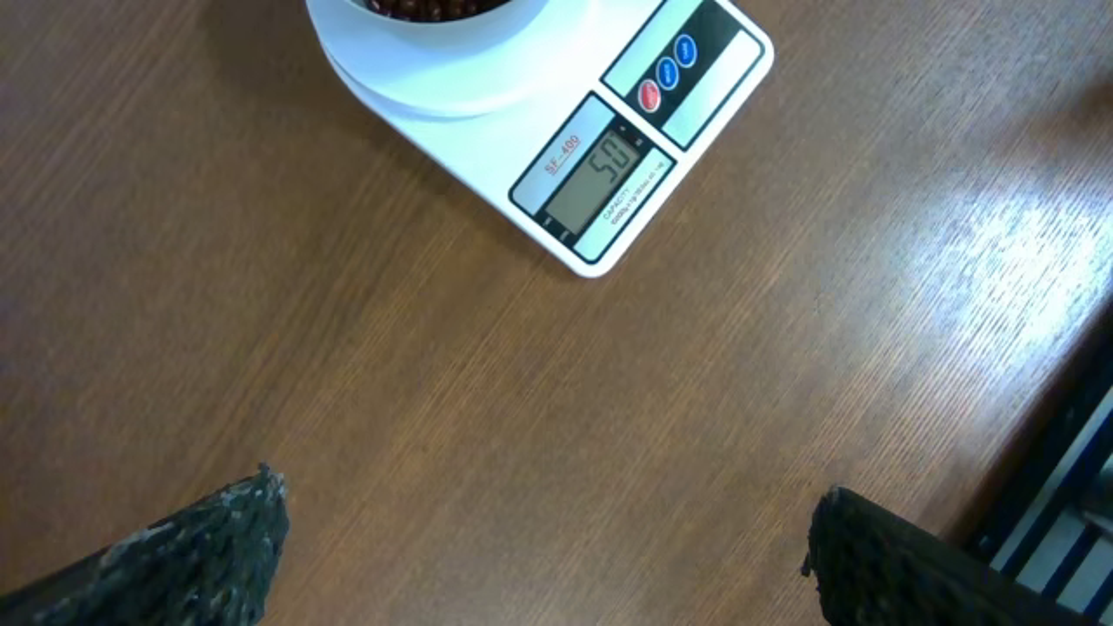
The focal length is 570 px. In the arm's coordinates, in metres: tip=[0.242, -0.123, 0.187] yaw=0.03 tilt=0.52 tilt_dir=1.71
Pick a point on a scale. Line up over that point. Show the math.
Scale: at (566, 98)
Where the gripper would land: (577, 404)
Gap right in the image ≈ -0.005 m
Gap up in the image ≈ 0.151 m
Image right, in the arm's axes = (cos(yaw), sin(yaw)) = (cos(0.03), sin(0.03)) = (1.000, 0.030)
Image up, in the arm's axes = (-sin(yaw), cos(yaw)) = (-0.030, 1.000)
Move = gap right × image right + gap up × image up = -0.005 × (1.000, 0.030) + 0.151 × (-0.030, 1.000) = (-0.010, 0.151) m
New position = tip + move = (0.242, -0.123) + (-0.010, 0.151) = (0.232, 0.028) m
Distance to move = √((-0.010)² + 0.151²) = 0.151 m
Lined up before the move (within 0.02 m)? 0.151 ≥ 0.02, so no
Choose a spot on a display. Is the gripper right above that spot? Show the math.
Display: at (613, 159)
Where the gripper would land: (577, 404)
Gap right in the image ≈ 0.018 m
Gap up in the image ≈ 0.123 m
Image right, in the arm's axes = (cos(yaw), sin(yaw)) = (cos(0.03), sin(0.03)) = (1.000, 0.030)
Image up, in the arm's axes = (-sin(yaw), cos(yaw)) = (-0.030, 1.000)
Move = gap right × image right + gap up × image up = 0.018 × (1.000, 0.030) + 0.123 × (-0.030, 1.000) = (0.014, 0.124) m
New position = tip + move = (0.242, -0.123) + (0.014, 0.124) = (0.256, 0.001) m
Distance to move = √(0.014² + 0.124²) = 0.125 m
Lined up (within 0.02 m)? 0.125 ≥ 0.02, so no
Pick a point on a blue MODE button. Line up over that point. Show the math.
Blue MODE button: at (686, 44)
Where the gripper would land: (577, 404)
Gap right in the image ≈ 0.054 m
Gap up in the image ≈ 0.179 m
Image right, in the arm's axes = (cos(yaw), sin(yaw)) = (cos(0.03), sin(0.03)) = (1.000, 0.030)
Image up, in the arm's axes = (-sin(yaw), cos(yaw)) = (-0.030, 1.000)
Move = gap right × image right + gap up × image up = 0.054 × (1.000, 0.030) + 0.179 × (-0.030, 1.000) = (0.049, 0.181) m
New position = tip + move = (0.242, -0.123) + (0.049, 0.181) = (0.291, 0.058) m
Distance to move = √(0.049² + 0.181²) = 0.188 m
Lined up before the move (within 0.02 m)? 0.188 ≥ 0.02, so no
